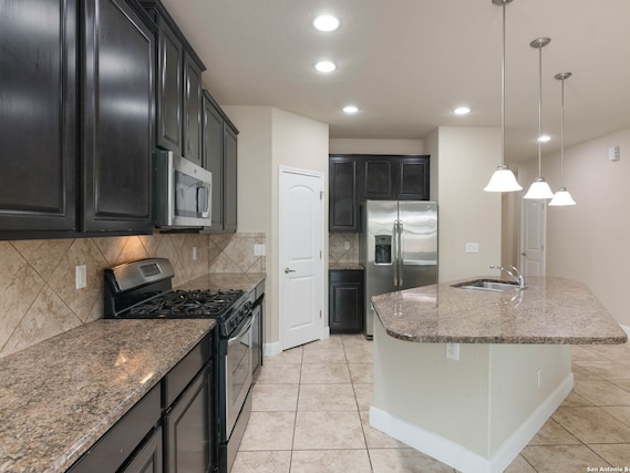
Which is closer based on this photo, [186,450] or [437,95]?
[186,450]

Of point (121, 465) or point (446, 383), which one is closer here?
point (121, 465)

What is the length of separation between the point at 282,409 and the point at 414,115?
3.34 metres

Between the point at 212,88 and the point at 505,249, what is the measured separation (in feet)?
24.0

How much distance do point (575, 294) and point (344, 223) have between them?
275 cm

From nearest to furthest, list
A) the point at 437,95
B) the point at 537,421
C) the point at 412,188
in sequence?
the point at 537,421 → the point at 437,95 → the point at 412,188

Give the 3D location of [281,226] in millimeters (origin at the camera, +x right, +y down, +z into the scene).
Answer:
(-361, -110, 3840)

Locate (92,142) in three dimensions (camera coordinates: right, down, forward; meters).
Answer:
(-0.80, -0.34, 1.28)

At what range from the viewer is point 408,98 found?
3.47 meters

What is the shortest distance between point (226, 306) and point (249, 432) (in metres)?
0.94

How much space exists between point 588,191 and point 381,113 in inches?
136

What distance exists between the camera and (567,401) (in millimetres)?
2683

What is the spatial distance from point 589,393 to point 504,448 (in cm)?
151

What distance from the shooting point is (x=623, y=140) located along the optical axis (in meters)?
4.33

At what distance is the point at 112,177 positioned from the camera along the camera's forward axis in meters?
1.43

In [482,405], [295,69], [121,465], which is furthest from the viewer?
[295,69]

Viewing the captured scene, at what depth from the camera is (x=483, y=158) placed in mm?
4402

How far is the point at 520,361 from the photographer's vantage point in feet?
6.76

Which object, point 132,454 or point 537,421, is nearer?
point 132,454

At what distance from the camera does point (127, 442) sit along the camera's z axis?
106 cm

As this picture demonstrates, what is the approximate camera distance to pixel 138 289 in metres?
2.19

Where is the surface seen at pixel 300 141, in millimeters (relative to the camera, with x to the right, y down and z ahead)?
(-163, -1105, 4052)

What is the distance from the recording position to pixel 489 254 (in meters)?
4.41
